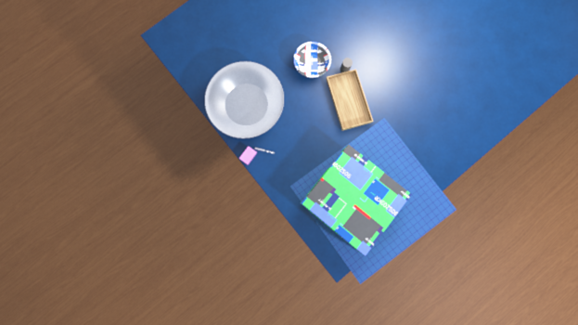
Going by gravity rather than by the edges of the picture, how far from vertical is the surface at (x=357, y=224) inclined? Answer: approximately 90°
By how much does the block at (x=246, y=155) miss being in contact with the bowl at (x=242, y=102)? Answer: approximately 3.5 cm
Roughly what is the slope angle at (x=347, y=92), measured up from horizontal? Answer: approximately 0°
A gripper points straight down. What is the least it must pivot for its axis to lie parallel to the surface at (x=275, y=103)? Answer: approximately 44°
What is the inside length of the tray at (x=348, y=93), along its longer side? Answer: approximately 16.8 cm
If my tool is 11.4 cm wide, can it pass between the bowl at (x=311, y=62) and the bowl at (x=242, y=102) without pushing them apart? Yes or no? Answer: no
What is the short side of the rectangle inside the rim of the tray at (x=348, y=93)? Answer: approximately 9.0 cm
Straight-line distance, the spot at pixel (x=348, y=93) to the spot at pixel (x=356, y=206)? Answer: approximately 36.0 cm
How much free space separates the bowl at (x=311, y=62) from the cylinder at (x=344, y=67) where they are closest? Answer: approximately 3.5 cm
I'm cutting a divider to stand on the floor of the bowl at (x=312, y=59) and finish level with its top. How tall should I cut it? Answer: approximately 3.3 cm
